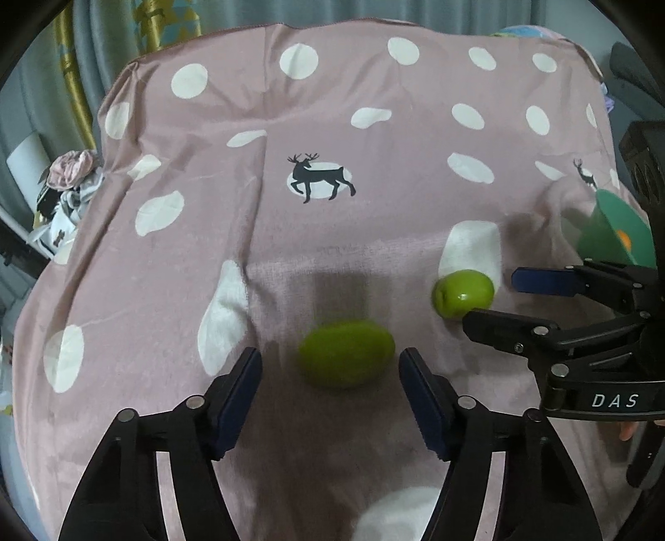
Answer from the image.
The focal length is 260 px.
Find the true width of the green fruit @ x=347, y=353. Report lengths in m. 0.034m.
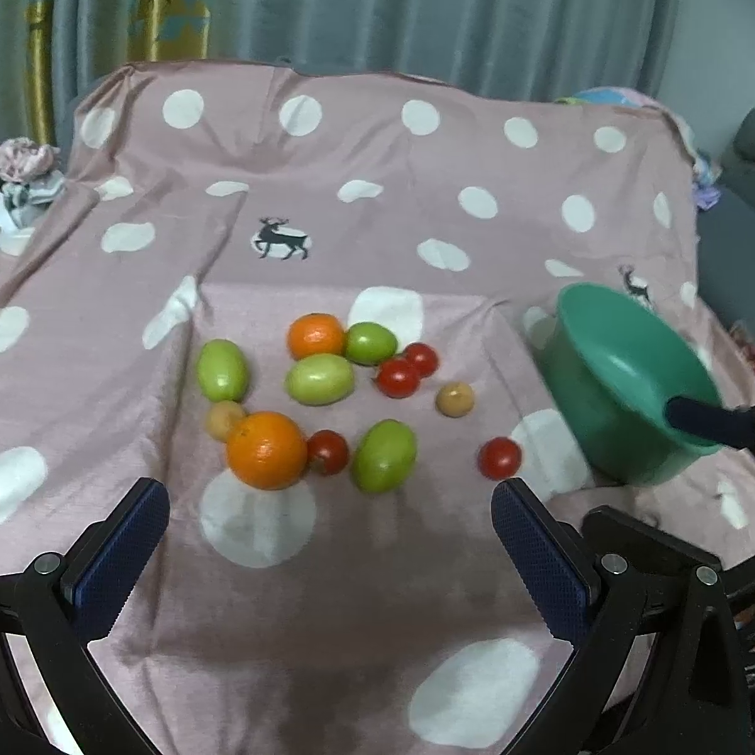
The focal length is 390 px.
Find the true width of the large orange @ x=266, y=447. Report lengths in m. 0.045m.
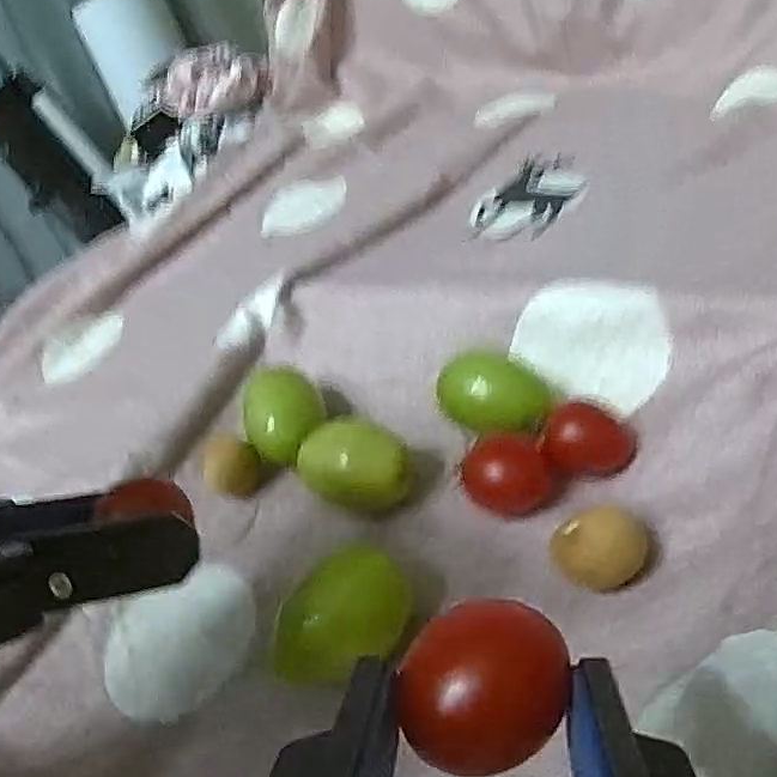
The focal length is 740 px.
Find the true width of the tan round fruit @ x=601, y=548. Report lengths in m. 0.027m.
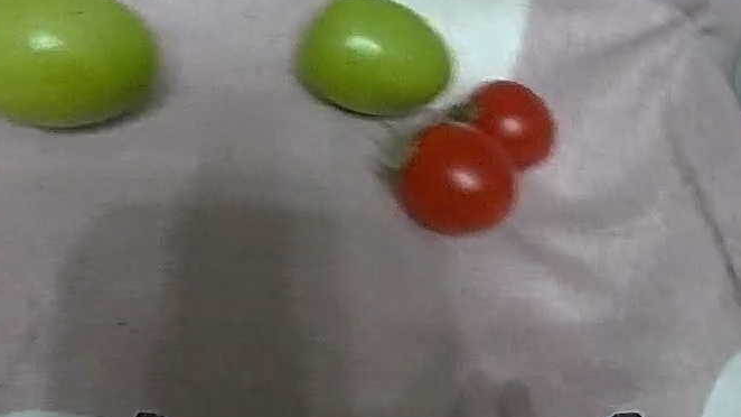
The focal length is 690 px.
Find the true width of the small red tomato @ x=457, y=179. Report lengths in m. 0.031m.
